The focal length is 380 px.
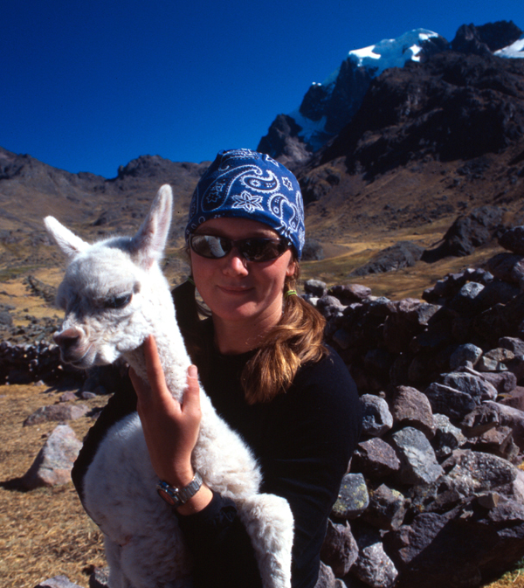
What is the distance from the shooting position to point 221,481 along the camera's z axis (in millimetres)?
1404

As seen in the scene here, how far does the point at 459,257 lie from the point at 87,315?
2749 cm

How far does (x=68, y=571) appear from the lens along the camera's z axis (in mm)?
3279

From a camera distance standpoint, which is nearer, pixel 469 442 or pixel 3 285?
pixel 469 442

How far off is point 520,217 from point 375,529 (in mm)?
39333

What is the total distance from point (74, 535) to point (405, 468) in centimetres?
329

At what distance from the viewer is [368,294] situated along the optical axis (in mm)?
7914

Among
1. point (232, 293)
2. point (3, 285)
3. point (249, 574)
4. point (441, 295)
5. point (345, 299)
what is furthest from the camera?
point (3, 285)

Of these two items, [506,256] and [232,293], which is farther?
[506,256]

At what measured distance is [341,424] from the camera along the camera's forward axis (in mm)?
1414

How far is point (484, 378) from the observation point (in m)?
4.05

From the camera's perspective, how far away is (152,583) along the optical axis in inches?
54.6

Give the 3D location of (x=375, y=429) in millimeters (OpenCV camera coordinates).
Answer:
(901, 1078, 3014)

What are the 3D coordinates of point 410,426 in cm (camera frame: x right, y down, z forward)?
(125, 111, 317)

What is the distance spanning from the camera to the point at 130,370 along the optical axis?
144cm

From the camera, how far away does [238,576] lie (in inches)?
49.2

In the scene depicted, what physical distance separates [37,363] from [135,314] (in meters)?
11.3

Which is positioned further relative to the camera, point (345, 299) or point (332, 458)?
point (345, 299)

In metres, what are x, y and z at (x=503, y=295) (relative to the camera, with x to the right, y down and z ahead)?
(3.09, 0.02, 4.84)

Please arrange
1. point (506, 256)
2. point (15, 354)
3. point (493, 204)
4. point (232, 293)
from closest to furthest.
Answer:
point (232, 293)
point (506, 256)
point (15, 354)
point (493, 204)

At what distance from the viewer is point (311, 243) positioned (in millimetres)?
37875

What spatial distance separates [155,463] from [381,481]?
215cm

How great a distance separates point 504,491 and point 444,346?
9.17ft
